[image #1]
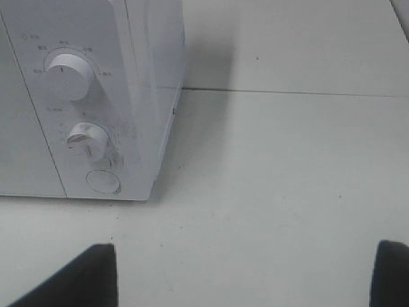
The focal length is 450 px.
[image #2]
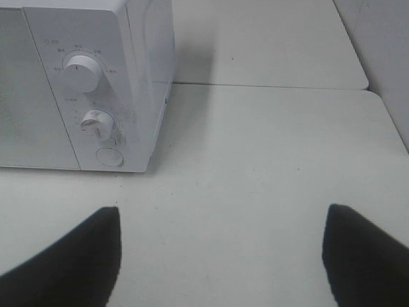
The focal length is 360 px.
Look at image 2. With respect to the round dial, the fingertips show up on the right side of the frame.
